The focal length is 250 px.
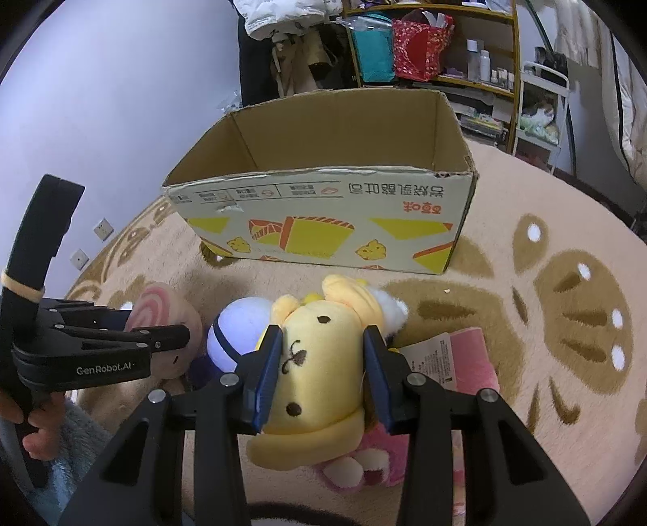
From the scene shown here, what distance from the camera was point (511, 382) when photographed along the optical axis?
0.133 meters

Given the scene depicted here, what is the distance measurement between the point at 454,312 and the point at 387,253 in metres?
0.075

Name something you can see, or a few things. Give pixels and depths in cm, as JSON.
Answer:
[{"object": "yellow dog plush", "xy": [320, 368], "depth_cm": 9.7}, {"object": "open cardboard box", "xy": [324, 227], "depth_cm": 18.3}, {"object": "pink plush", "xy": [364, 461], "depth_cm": 10.1}, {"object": "paper tag", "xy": [432, 359], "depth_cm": 14.8}]

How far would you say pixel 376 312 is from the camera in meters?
0.134

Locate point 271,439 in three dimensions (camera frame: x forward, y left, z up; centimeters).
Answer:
(8.3, 2.1, -6.9)

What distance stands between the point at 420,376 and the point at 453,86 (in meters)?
1.097

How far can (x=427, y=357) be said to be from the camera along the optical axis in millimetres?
152

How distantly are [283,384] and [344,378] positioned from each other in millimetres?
26

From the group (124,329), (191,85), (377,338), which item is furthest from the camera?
(191,85)

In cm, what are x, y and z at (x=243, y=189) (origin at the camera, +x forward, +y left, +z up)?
(16.2, 5.5, 5.5)

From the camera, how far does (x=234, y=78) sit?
3.175ft

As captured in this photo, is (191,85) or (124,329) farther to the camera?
(191,85)

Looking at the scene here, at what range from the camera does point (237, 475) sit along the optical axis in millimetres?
43

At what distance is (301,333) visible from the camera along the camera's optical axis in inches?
4.34

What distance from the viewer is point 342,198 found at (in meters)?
0.153

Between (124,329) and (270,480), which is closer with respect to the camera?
(270,480)

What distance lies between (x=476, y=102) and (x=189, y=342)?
116.8 centimetres

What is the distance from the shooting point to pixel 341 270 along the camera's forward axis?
227 millimetres
